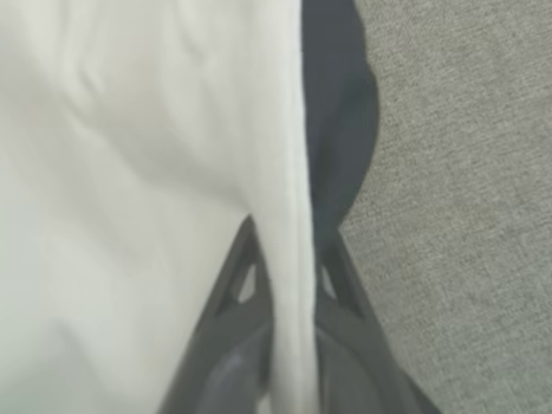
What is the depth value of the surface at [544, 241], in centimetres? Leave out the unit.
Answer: 15.5
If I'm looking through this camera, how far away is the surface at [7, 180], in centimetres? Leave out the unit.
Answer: 16.4
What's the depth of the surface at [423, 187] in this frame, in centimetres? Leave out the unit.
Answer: 15.9
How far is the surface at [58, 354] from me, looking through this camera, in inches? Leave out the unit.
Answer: 6.1
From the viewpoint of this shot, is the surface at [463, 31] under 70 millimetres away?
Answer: No
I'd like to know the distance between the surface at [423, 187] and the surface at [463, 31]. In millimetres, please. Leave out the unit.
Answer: 51
